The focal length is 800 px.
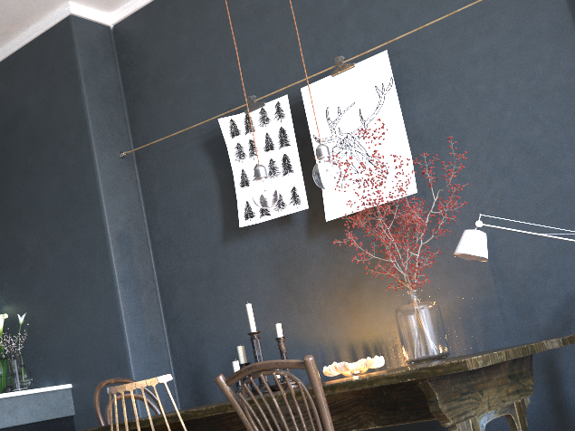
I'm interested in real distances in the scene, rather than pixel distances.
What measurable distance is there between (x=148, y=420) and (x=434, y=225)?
4.96 feet

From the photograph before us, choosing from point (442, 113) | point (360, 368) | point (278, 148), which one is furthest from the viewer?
point (278, 148)

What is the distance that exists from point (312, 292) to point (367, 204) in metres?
0.76

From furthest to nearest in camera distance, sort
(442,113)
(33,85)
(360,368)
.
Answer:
(33,85), (442,113), (360,368)

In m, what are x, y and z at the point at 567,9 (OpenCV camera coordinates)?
(1.07, -0.79, 3.23)

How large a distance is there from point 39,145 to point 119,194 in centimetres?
61

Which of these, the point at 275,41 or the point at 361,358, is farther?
the point at 275,41

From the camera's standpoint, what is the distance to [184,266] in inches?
168

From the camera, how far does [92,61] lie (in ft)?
14.7

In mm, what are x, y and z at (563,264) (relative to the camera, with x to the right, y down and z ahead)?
(1063, 193, 3169)

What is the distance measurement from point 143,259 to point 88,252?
30cm

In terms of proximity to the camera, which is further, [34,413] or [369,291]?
[34,413]

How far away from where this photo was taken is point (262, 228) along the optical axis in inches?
157

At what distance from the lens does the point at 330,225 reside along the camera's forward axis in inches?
148

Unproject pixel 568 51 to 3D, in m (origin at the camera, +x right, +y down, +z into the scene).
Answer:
(1.08, -0.63, 3.22)

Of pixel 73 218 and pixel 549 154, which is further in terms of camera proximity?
pixel 73 218

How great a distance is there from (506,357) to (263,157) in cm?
189

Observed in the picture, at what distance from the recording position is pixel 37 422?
161 inches

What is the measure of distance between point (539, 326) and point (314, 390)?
58.3 inches

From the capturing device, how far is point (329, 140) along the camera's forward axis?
369 centimetres

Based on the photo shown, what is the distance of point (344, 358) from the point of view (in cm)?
369

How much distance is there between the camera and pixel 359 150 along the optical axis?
3600 millimetres

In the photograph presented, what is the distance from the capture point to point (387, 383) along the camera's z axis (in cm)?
218
